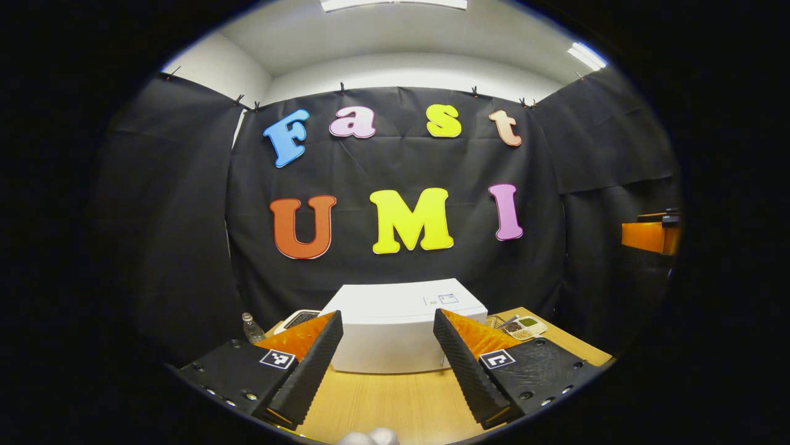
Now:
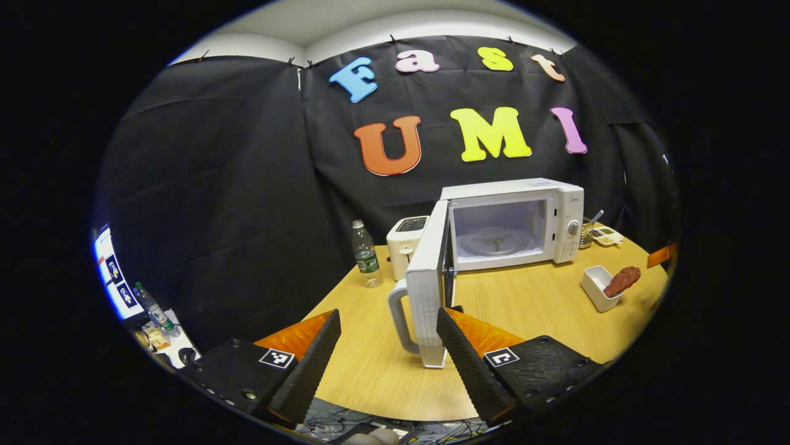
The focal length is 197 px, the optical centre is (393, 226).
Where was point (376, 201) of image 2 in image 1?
[284, 282]
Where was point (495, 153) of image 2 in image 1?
[410, 245]
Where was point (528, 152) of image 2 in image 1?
[449, 243]
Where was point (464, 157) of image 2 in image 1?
[375, 249]
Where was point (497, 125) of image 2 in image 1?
[419, 212]
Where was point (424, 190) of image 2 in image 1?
[331, 278]
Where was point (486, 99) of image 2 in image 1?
[415, 177]
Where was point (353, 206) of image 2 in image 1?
[263, 282]
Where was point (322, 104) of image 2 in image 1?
[249, 161]
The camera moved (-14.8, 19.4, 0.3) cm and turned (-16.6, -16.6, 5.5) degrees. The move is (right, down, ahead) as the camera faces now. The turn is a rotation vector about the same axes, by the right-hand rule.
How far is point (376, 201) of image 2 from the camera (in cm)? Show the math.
In image 1: (284, 282)
Lens distortion: too large to triangulate
Estimated depth ≈ 85.6 cm
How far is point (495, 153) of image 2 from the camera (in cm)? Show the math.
In image 1: (410, 245)
Lens distortion: too large to triangulate
Estimated depth ≈ 71.6 cm
